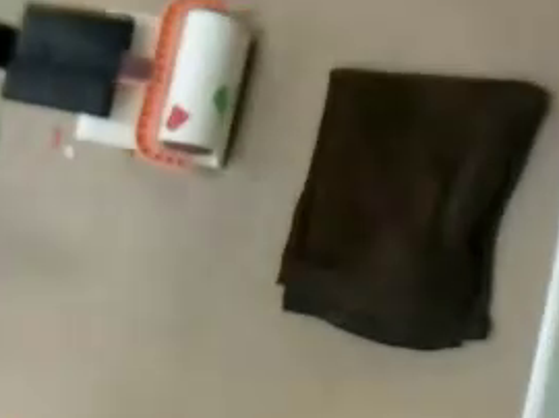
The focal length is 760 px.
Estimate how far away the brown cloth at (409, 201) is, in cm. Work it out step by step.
Real span ≈ 16.3 cm
Opposite edges: (374, 341), (441, 78)
Span in the image = √((441 − 374)² + (341 − 78)²) = 271 px
Distance = focal length × real span / span in the image = 760 × 16.3 / 271 = 45.7 cm
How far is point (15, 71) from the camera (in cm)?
52.3
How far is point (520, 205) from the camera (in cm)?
40.6
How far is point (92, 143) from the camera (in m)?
0.721
